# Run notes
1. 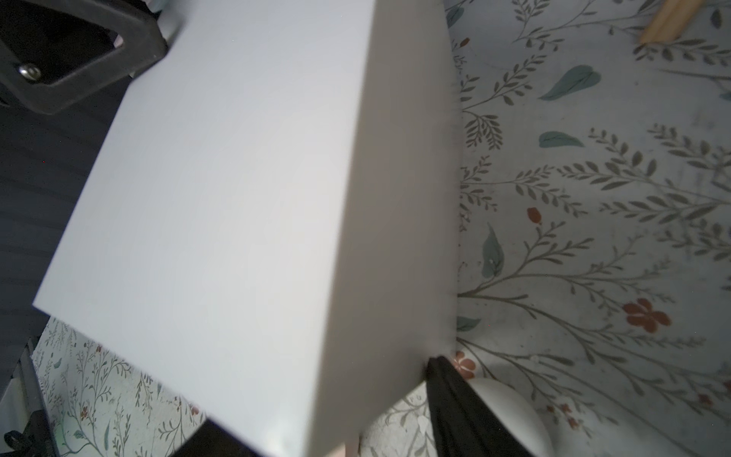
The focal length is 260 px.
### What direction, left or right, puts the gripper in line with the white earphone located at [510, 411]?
right

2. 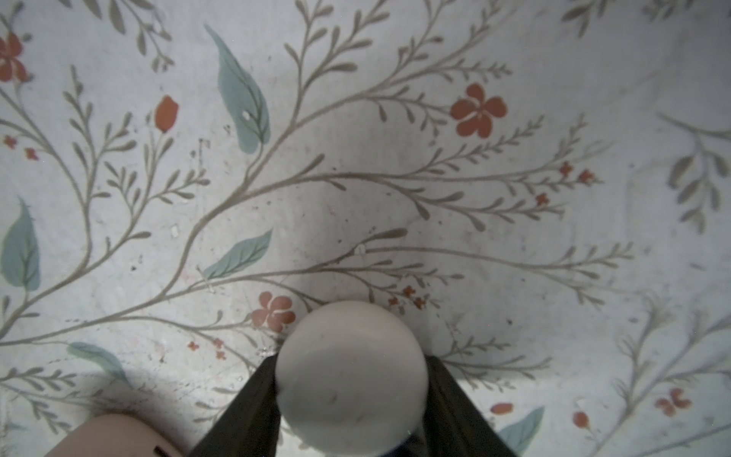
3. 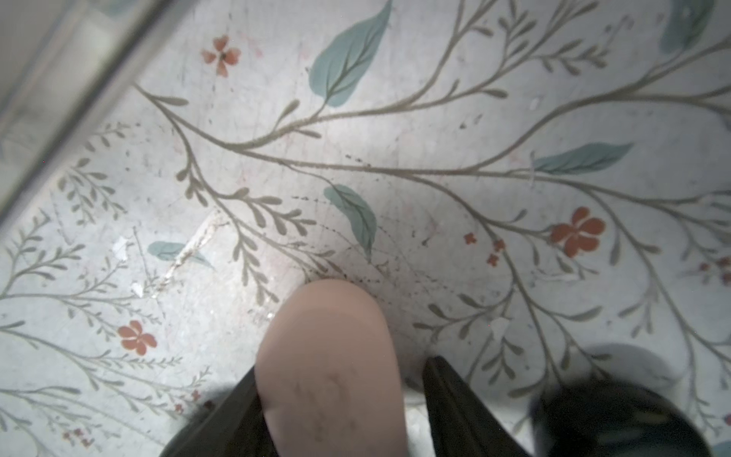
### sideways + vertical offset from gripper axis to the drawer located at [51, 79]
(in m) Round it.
0.10 metres left / 0.09 metres up

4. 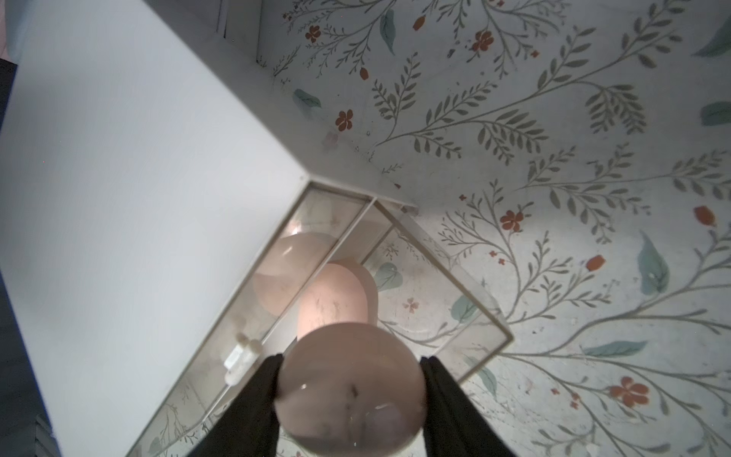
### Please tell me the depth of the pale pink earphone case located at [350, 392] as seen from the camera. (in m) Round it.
approx. 0.07 metres

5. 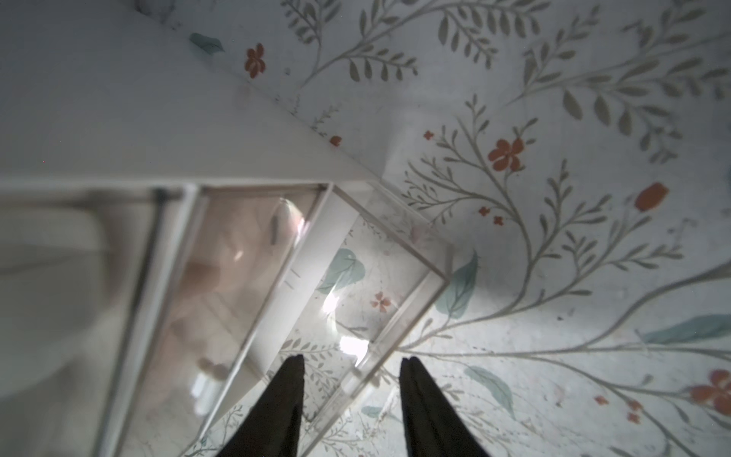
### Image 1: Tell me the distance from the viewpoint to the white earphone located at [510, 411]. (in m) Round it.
approx. 0.13 metres

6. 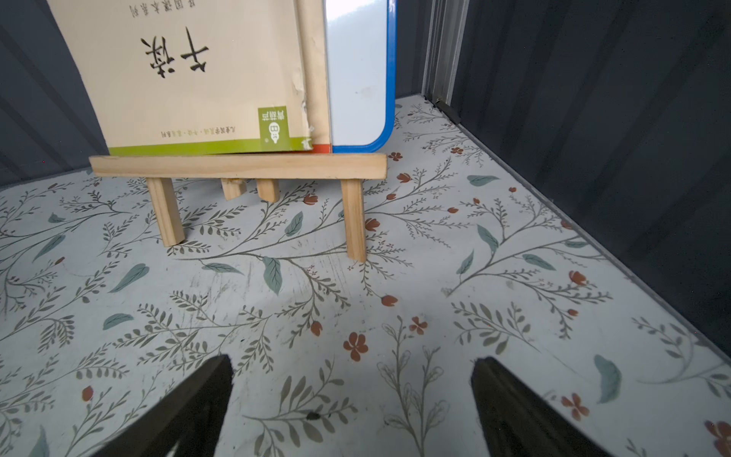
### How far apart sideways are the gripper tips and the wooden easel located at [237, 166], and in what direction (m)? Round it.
0.08 metres left

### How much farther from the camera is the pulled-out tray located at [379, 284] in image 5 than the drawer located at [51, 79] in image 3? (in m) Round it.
0.05 metres

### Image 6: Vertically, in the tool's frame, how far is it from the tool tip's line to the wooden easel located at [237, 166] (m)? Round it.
0.04 metres up

